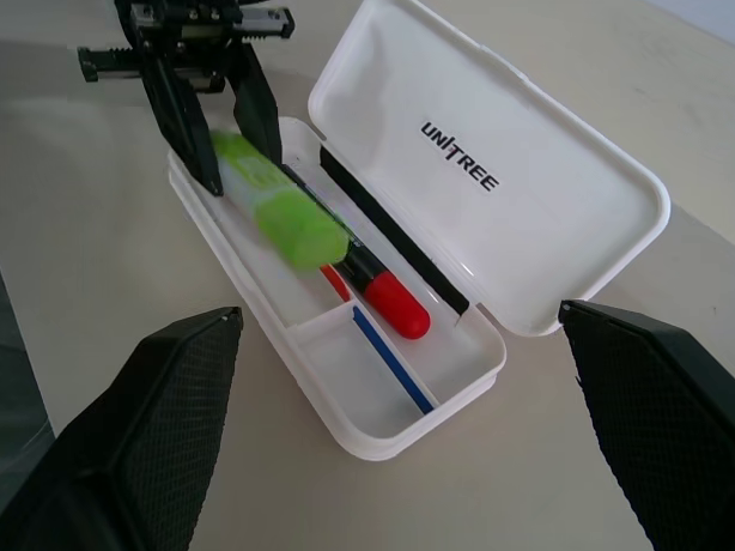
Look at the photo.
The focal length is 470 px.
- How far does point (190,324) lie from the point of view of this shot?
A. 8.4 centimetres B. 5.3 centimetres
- A
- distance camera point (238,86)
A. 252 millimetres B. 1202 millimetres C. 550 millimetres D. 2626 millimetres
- A
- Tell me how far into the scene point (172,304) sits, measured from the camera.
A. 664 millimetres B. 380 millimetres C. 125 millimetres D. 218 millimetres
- D
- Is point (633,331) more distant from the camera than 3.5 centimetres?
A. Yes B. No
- A
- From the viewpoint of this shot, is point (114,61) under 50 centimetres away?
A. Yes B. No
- A
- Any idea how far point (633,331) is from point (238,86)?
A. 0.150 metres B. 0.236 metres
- B
